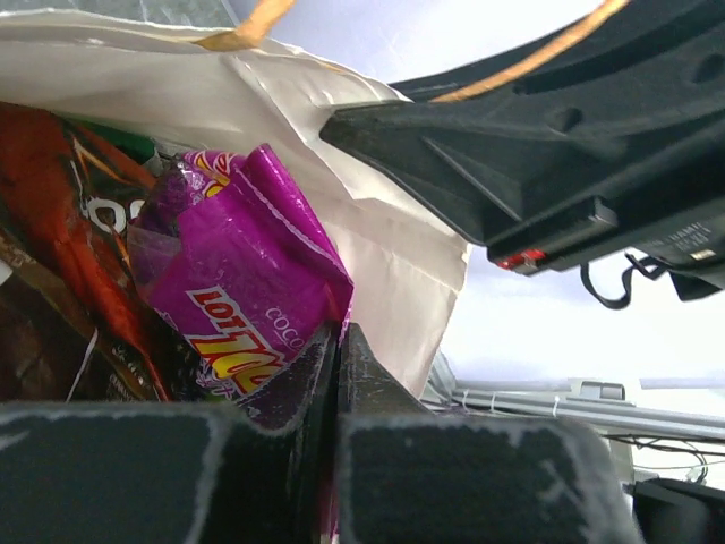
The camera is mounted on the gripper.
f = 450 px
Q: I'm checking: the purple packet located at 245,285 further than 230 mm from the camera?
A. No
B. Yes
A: A.
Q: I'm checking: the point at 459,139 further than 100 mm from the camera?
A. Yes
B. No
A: A.
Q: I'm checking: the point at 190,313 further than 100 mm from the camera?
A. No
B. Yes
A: B.
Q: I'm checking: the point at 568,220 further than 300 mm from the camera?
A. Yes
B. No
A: B.
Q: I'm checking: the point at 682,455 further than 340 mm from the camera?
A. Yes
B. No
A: A.
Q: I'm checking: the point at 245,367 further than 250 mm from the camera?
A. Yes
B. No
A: B.
